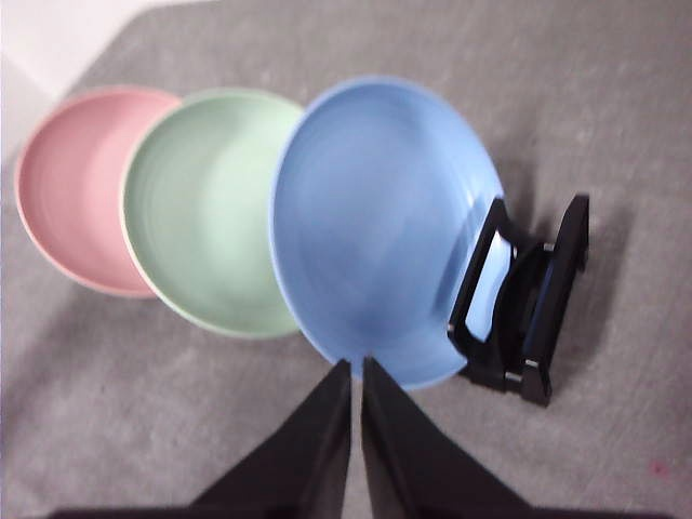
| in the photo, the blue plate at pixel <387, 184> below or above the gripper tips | above |
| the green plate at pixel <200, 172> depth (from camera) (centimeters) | 38.7 |
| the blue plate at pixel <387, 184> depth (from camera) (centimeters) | 33.9 |
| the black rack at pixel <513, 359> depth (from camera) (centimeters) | 32.9 |
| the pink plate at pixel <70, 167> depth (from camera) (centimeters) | 44.3 |
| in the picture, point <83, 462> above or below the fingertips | below |
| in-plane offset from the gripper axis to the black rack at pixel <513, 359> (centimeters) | right by 10.6; down by 11.1 |
